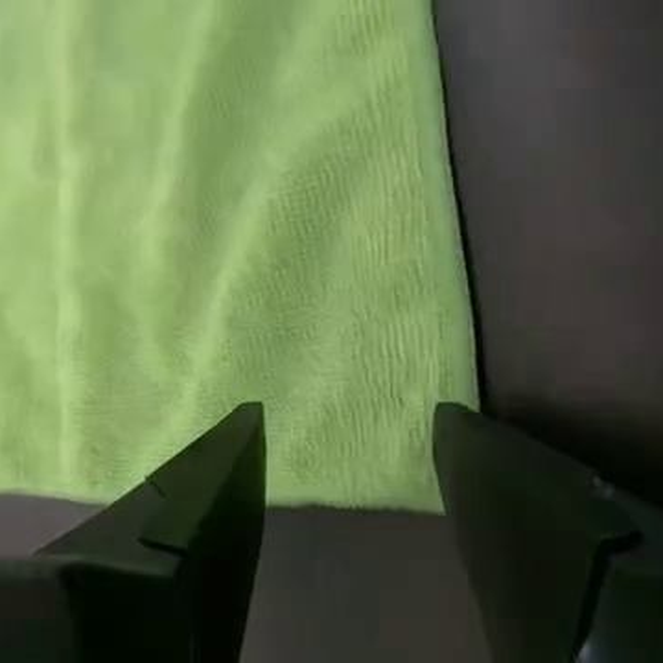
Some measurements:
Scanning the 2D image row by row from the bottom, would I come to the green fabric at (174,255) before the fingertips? no
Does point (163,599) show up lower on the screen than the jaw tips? yes
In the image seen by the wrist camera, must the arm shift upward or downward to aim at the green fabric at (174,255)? up
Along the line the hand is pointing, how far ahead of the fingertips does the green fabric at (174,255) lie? approx. 6 cm
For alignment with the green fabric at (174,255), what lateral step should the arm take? left: 4 cm
